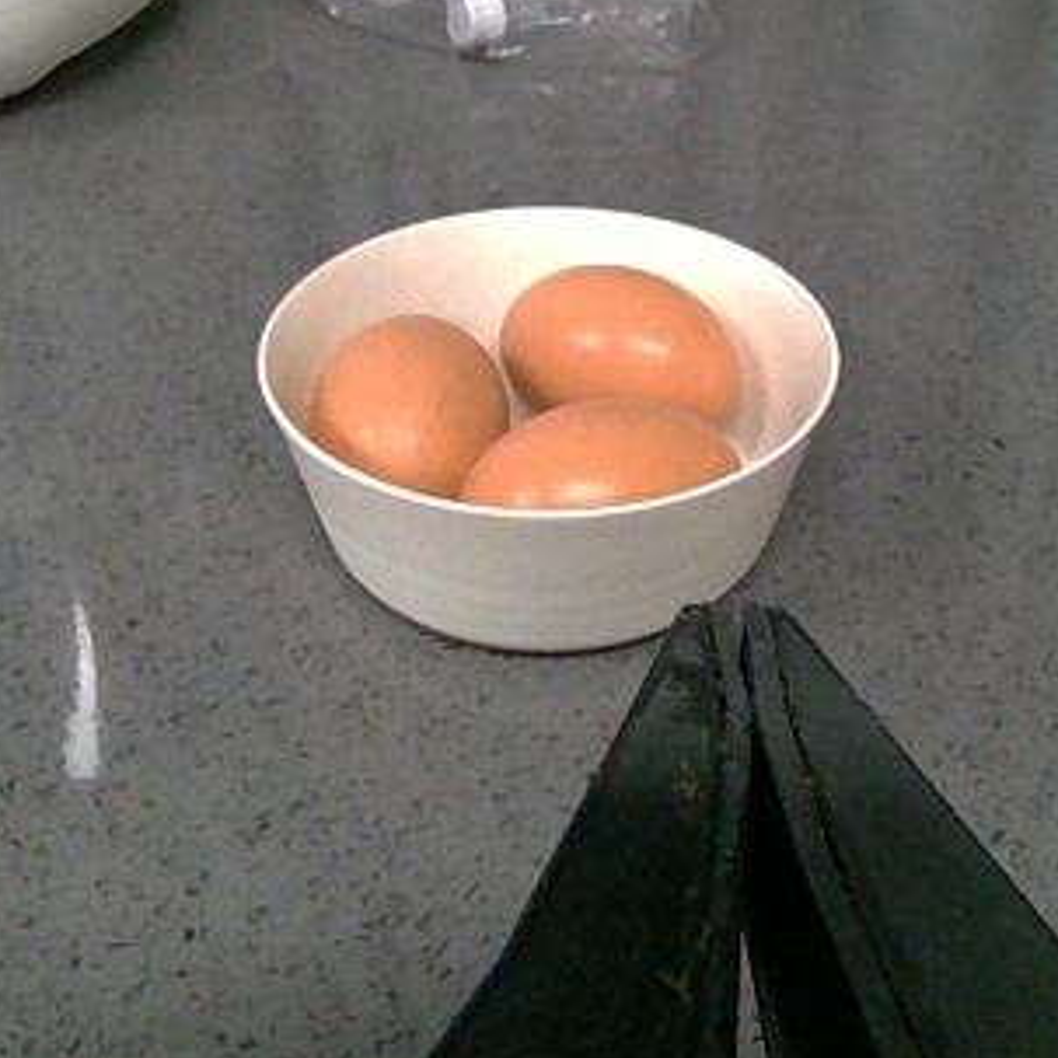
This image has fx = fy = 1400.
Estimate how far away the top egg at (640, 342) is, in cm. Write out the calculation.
True span: about 5.3 cm
Opposite edges: (501, 329), (734, 351)
Apparent span = sqrt((734 - 501)^2 + (351 - 329)^2) = 234 px
Distance = focal length * true span / apparent span = 1400 * 5.3 / 234 = 31.7 cm
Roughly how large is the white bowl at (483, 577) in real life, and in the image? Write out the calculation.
True span: about 10.7 cm
Opposite edges: (284, 429), (811, 429)
Apparent span = 811 - 284 = 527 px
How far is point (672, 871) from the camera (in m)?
0.072
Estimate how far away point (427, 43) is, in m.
0.580
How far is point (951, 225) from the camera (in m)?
0.444
